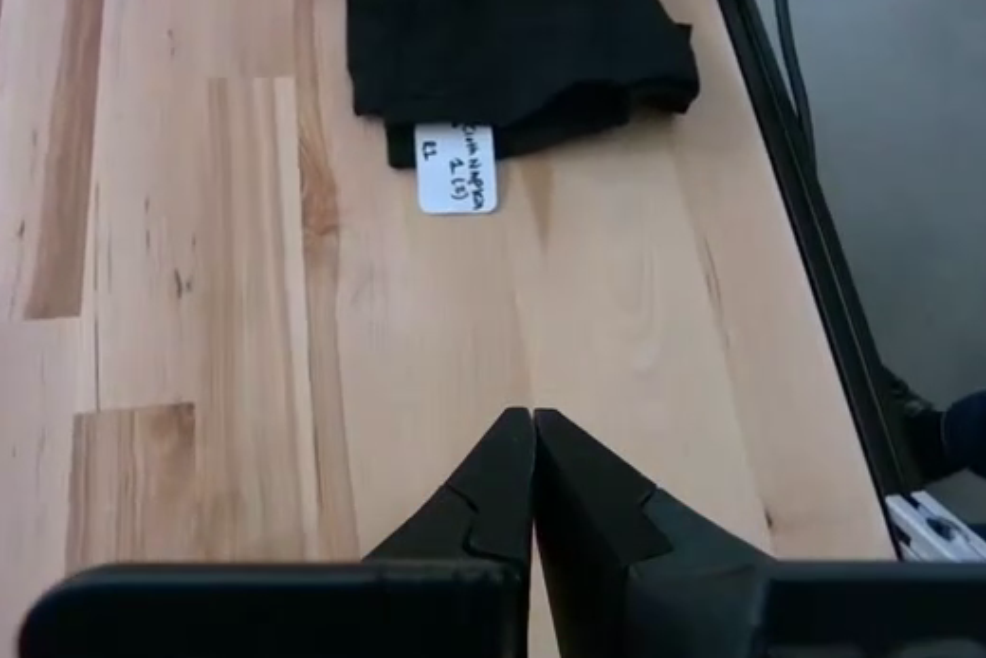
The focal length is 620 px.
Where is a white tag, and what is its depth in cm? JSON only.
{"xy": [454, 146], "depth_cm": 27.9}
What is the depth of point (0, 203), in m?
0.253
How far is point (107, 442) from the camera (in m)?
0.228
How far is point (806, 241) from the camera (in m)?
0.289
